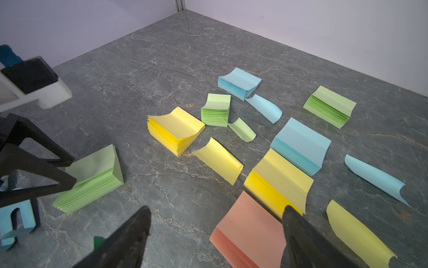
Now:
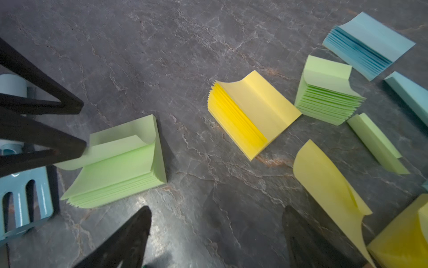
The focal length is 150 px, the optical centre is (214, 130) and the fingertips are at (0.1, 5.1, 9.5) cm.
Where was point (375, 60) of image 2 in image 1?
[240, 90]
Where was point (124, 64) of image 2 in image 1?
[91, 118]
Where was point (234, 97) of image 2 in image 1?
[161, 123]
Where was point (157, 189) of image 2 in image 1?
[117, 189]
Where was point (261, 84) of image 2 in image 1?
[182, 113]
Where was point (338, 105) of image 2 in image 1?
[219, 115]
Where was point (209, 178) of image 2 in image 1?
[152, 173]
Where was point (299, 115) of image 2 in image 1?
[203, 125]
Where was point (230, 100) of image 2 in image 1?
[159, 125]
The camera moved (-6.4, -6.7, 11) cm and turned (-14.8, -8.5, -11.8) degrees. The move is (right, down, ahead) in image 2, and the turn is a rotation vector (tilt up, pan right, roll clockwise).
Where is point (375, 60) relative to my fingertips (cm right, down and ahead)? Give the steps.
Same point in image 1: (240, 90)
Lens distortion: small
Without the rotation = (240, 90) rotated by (14.8, 8.5, 11.8) degrees = (281, 52)
Disparity in x = 281 − 375 = -94 px
Pixels from centre = 281 − 214 = 67 px
Depth = (focal length × move right − pixels from centre × move ahead) / disparity = (150 × (-6.4) − 67 × 11) / (-94) = (-960 − 737) / (-94) = -1697 / (-94) = 18.1 cm
Right of the camera ≈ 19.5 cm
Down from the camera ≈ -7.9 cm
Offset = (right, down, depth) − fingertips = (19.5, -7.9, 18.1) − (0.1, 5.1, 9.5) = (19.4, -13.0, 8.6) cm
Between the fingers? no
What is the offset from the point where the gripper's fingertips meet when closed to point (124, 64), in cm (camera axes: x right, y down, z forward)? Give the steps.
Same point in image 1: (91, 118)
Lens distortion: small
Without the rotation = (91, 118) rotated by (14.8, 8.5, 11.8) degrees = (126, 58)
Disparity in y = 58 − 64 = -6 px, too small to triangulate
Depth by eye ≈ 22.2 cm
Right of the camera ≈ -13.4 cm
Down from the camera ≈ -9.1 cm
Offset = (right, down, depth) − fingertips = (-13.4, -9.1, 22.2) − (0.1, 5.1, 9.5) = (-13.5, -14.2, 12.7) cm
Between the fingers? no
